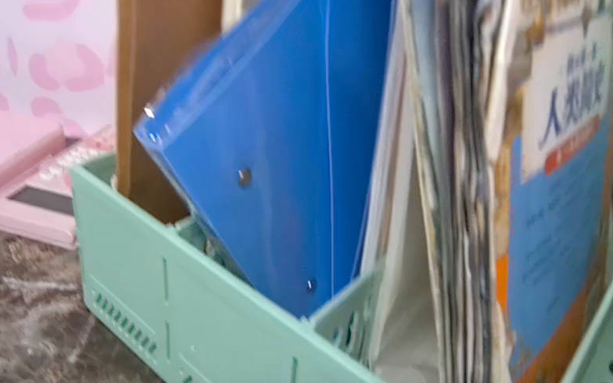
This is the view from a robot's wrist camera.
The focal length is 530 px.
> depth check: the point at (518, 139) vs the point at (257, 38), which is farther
point at (257, 38)
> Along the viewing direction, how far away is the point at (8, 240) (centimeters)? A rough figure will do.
37
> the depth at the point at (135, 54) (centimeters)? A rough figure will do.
23
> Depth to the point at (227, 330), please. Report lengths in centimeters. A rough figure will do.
22
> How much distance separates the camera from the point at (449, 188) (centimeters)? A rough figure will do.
16
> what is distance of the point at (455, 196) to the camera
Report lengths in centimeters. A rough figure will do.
16
